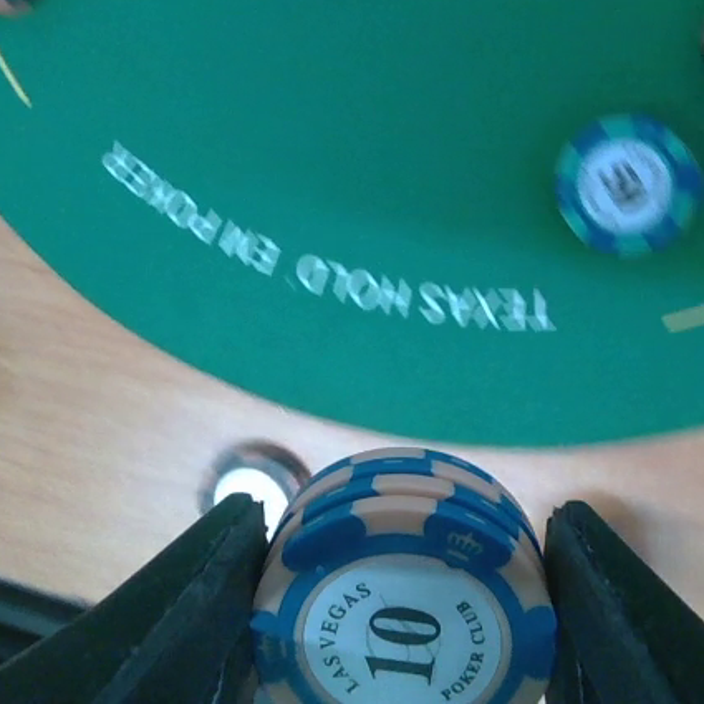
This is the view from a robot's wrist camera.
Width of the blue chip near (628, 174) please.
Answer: 4.3 cm.
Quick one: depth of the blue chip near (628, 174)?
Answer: 19.4 cm.
